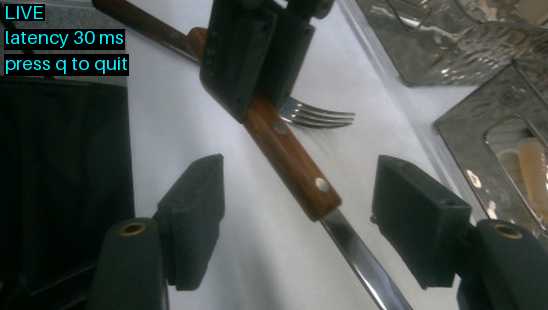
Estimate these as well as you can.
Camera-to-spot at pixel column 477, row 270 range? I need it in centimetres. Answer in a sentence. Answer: By my estimate, the spot at pixel column 477, row 270 is 6.0 cm from the camera.
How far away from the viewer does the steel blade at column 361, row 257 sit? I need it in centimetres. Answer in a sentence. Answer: The estimated depth of the steel blade at column 361, row 257 from the camera is 9.8 cm.
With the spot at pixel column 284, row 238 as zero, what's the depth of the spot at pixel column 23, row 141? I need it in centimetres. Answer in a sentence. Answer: The spot at pixel column 23, row 141 is more remote from the camera than the spot at pixel column 284, row 238 by 4.4 cm.
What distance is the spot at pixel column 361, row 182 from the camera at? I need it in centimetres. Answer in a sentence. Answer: In this image, the depth of the spot at pixel column 361, row 182 is roughly 19.9 cm.
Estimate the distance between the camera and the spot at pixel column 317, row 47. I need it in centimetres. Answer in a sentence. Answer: The distance from the camera to the spot at pixel column 317, row 47 is 26.0 cm.
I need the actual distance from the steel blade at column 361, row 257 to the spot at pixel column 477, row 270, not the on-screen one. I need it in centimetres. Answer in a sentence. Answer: The steel blade at column 361, row 257 and the spot at pixel column 477, row 270 sit about 4.2 cm from each other.
